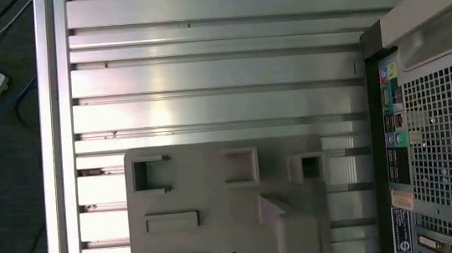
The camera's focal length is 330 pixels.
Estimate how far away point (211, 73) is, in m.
0.371
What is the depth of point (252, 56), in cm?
37.6
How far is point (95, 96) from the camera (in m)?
0.369
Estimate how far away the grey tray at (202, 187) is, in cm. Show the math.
Actual size ~ 21.7 cm
Edge pixels: (129, 226), (328, 212)
Size in the image = sqrt((328 - 129)**2 + (226 - 212)**2) = 199 px
Depth = focal length * actual size / size in the image = 330 * 21.7 / 199 = 36.0 cm
